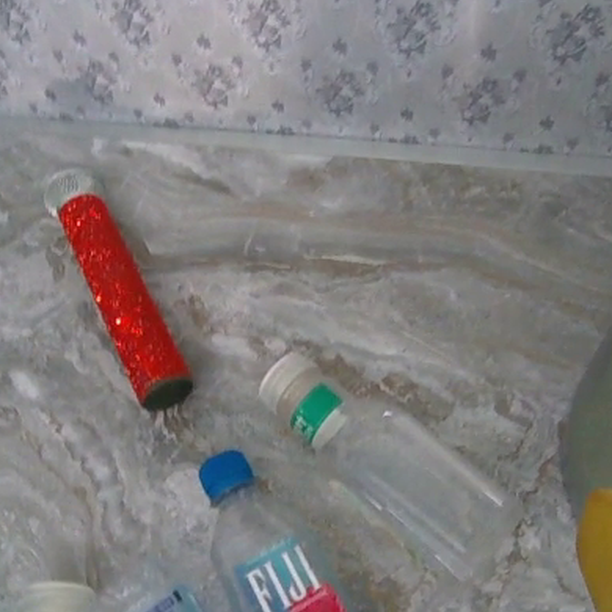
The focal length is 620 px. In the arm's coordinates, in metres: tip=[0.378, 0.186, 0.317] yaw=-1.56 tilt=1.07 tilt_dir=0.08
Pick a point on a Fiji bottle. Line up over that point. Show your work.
Fiji bottle: pixel (272, 576)
Spot straight below the gripper: below the picture
Gap right in the picture ≈ -0.035 m
Gap up in the picture ≈ 0.038 m
Picture right, in the arm's axes = (cos(yaw), sin(yaw)) = (cos(-1.56), sin(-1.56)) = (0.011, -1.000)
Picture up, in the arm's axes = (-sin(yaw), cos(yaw)) = (1.000, 0.011)
Move = gap right × picture right + gap up × picture up = -0.035 × (0.011, -1.000) + 0.038 × (1.000, 0.011) = (0.038, 0.035) m
Target = tip + move = (0.378, 0.186) + (0.038, 0.035) = (0.416, 0.221) m
Length of the move = √(0.038² + 0.035²) = 0.052 m
Lined up to begin with (within 0.02 m)? 0.052 ≥ 0.02, so no
